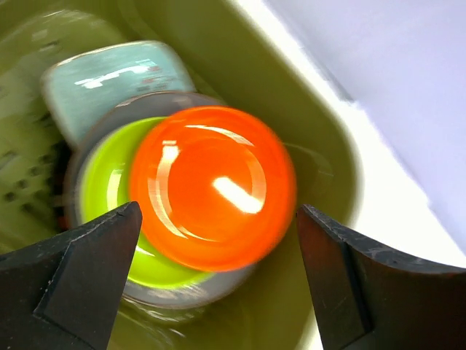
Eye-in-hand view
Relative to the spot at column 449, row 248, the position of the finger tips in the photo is higher.
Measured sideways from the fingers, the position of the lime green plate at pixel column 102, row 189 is 98 mm left.
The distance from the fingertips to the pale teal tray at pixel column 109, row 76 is 201 mm.
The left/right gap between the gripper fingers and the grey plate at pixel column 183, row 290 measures 36 mm left.
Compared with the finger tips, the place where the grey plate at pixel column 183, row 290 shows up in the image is lower.
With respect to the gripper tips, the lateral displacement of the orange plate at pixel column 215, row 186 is 7 mm left.
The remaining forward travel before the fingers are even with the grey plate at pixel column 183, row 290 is 7 mm.
